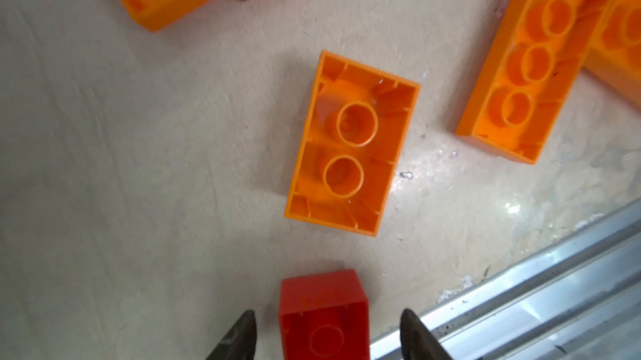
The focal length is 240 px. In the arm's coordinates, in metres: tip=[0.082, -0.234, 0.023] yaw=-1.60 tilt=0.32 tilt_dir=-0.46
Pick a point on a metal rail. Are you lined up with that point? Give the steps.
Metal rail: pixel (553, 310)
Spot straight below the gripper: (325, 321)
Offset right in the image: about 0.127 m
Offset up in the image: about -0.020 m, after correcting for the viewing angle (in raw pixels, the point is above the landing spot)
Image right, in the arm's axes = (cos(yaw), sin(yaw)) = (cos(-1.60), sin(-1.60)) = (-0.029, -1.000)
Image up, in the arm's axes = (-sin(yaw), cos(yaw)) = (1.000, -0.029)
Move = offset right * image right + offset up * image up = 0.127 * (-0.029, -1.000) + (-0.020) * (1.000, -0.029) = (-0.024, -0.126) m
Target = tip + move = (0.082, -0.234) + (-0.024, -0.126) = (0.058, -0.360) m
Distance to move = sqrt((-0.024)^2 + (-0.126)^2) = 0.128 m
Lined up (within 0.02 m)? 0.128 >= 0.02, so no
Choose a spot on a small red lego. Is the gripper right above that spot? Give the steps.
Small red lego: pixel (324, 321)
Spot straight below the gripper: (325, 321)
Offset right in the image: about -0.002 m
Offset up in the image: about 0.006 m
Image right, in the arm's axes = (cos(yaw), sin(yaw)) = (cos(-1.60), sin(-1.60)) = (-0.029, -1.000)
Image up, in the arm's axes = (-sin(yaw), cos(yaw)) = (1.000, -0.029)
Move = offset right * image right + offset up * image up = -0.002 * (-0.029, -1.000) + 0.006 * (1.000, -0.029) = (0.006, 0.002) m
Target = tip + move = (0.082, -0.234) + (0.006, 0.002) = (0.088, -0.232) m
Distance to move = sqrt(0.006^2 + 0.002^2) = 0.006 m
Lined up (within 0.02 m)? 0.006 < 0.02, so yes
